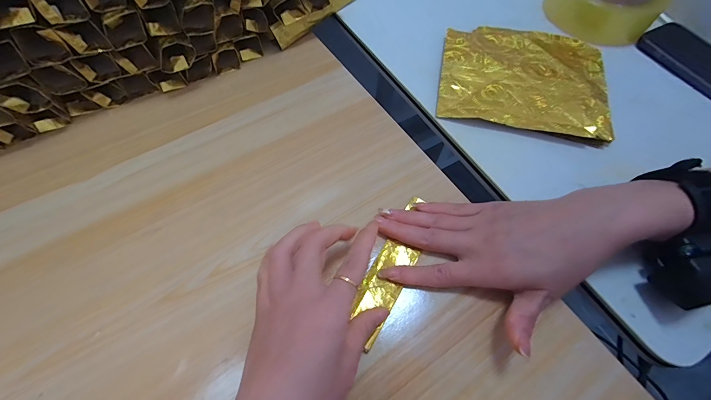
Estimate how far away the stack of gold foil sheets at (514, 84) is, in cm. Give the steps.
Edge pixels: (440, 67), (607, 92)
Real span ~ 18.6 cm
Apparent span = sqrt((607 - 440)**2 + (92 - 67)**2) = 169 px
Focal length ~ 320 px
Distance = focal length * real span / apparent span = 320 * 18.6 / 169 = 35.2 cm
